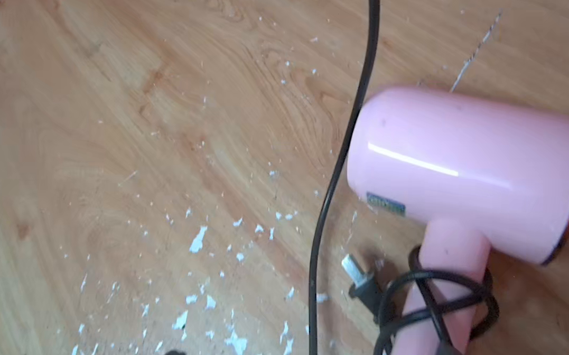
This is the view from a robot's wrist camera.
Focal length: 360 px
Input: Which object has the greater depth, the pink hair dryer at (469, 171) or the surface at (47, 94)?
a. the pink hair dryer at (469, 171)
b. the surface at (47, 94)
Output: b
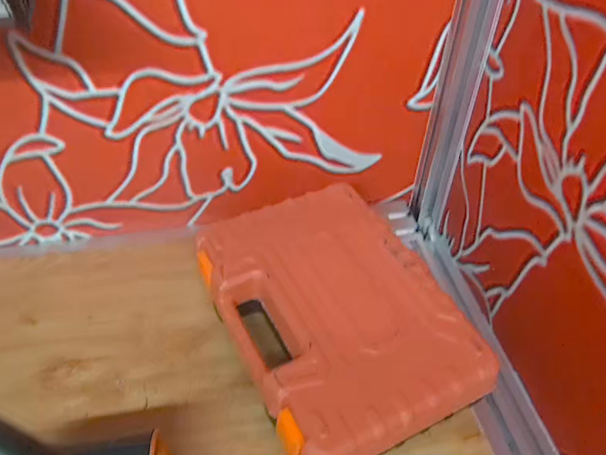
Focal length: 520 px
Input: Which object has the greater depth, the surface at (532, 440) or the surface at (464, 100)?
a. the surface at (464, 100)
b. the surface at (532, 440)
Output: a
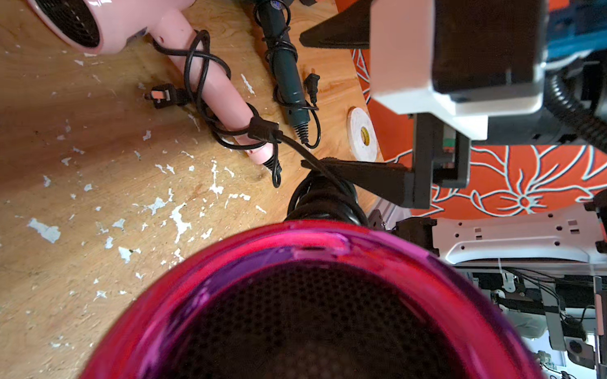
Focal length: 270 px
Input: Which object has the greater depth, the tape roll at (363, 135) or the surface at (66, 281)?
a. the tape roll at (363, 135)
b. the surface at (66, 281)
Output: a
